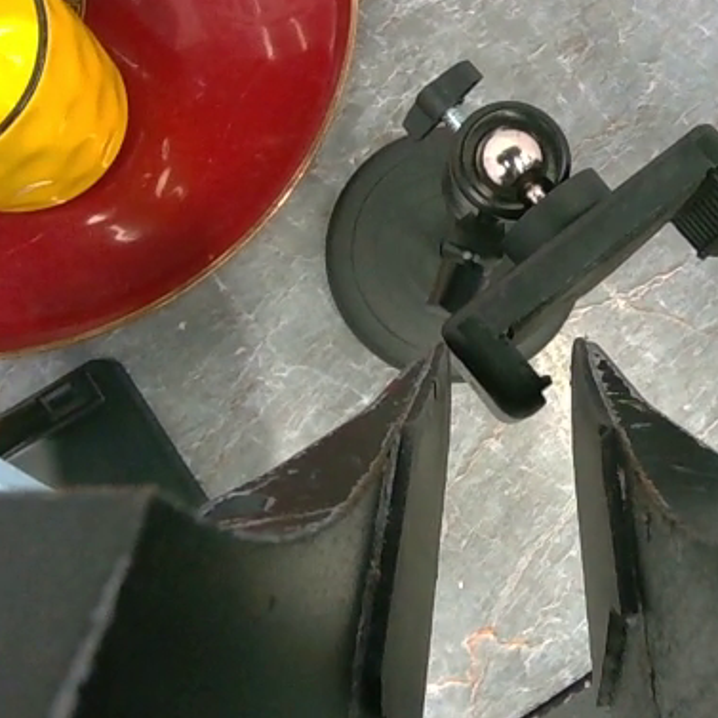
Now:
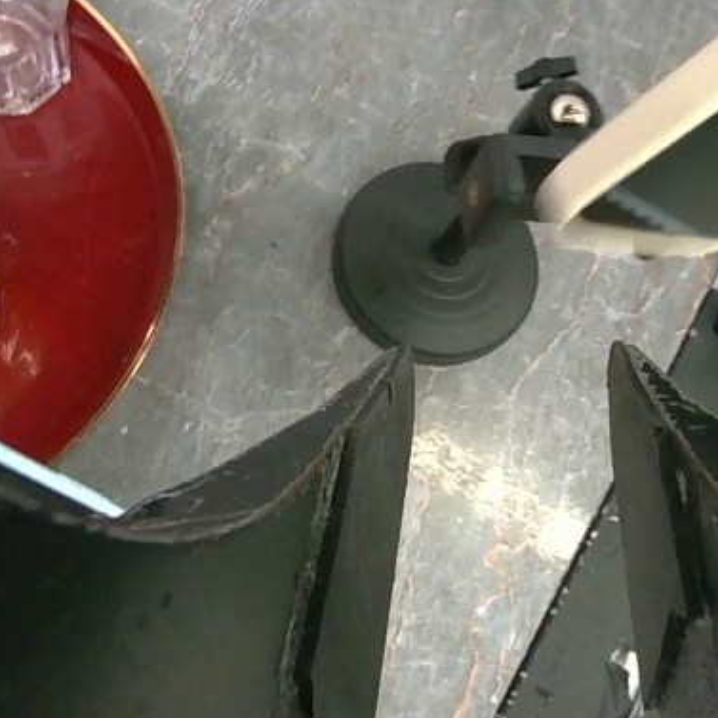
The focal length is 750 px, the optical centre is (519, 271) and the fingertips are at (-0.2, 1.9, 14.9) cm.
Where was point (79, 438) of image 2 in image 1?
[139, 314]
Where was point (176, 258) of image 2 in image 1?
[299, 172]
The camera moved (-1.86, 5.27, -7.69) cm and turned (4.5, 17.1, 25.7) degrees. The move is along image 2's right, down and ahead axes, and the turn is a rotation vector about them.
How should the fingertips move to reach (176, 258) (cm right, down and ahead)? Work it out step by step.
Match in image 1: (299, 172)
Lens distortion: small
Corrected for the turn = (299, 172) rotated by (-4.5, -17.1, -25.7) degrees = (20, 395)
Shift in x = 20 - 176 = -156 px
Pixels from centre = 20 - 519 = -499 px
Depth = (focal length · move right - pixels from centre · move ahead) / shift = (750 · (-1.86) - (-499) · (-7.69)) / (-156) = (-1395 - 3837.31) / (-156) = -5232.31 / (-156) = 33.5 cm
Right of the camera = (x - centre x) · depth / focal length = (176 - 519) · 33.5 / 750 = -15.3 cm
Down from the camera = (y - centre y) · depth / focal length = (258 - 271) · 33.5 / 750 = -0.6 cm
Offset = (right, down, depth) - fingertips = (-15.3, -0.6, 33.5) - (-0.2, 1.9, 14.9) = (-15.1, -2.5, 18.6) cm
Between the fingers? no
